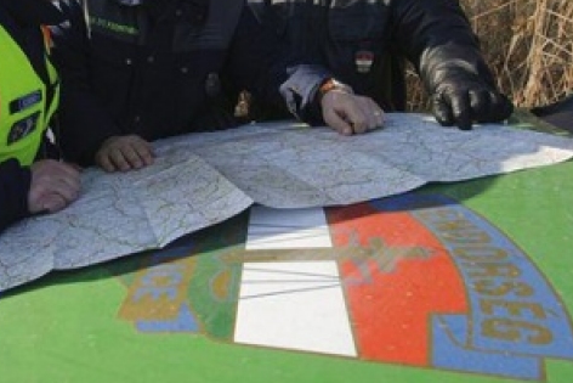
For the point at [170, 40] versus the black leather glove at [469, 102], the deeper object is the point at [170, 40].
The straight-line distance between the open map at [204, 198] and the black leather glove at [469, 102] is 0.73 m.
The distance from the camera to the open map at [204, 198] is 1.90 m.
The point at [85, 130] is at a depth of 2.41 m.
